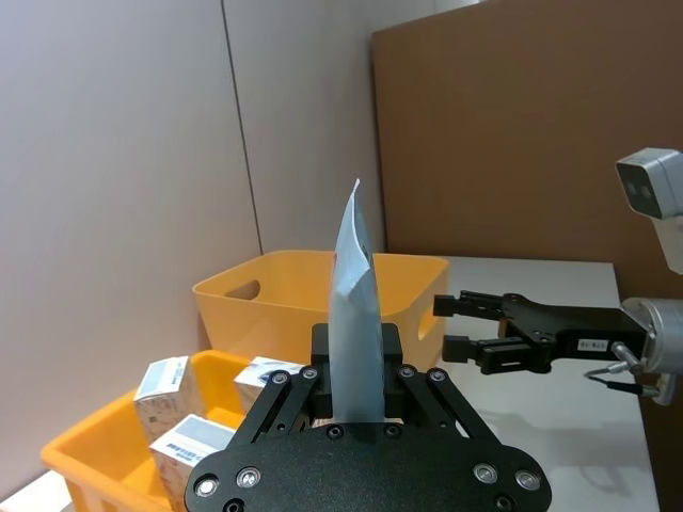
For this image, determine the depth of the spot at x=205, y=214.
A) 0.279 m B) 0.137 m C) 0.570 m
C)
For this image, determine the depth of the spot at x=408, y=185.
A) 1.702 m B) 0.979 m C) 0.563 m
B)
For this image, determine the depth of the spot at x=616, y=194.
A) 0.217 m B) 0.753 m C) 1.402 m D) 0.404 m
B)
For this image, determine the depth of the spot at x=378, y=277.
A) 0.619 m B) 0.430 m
A)
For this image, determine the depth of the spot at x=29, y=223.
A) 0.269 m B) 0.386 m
B)
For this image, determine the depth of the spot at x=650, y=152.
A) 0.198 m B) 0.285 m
B)
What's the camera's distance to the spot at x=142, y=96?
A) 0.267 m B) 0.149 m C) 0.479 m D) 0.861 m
C)
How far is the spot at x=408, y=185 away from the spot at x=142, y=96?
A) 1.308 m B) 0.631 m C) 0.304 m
B)
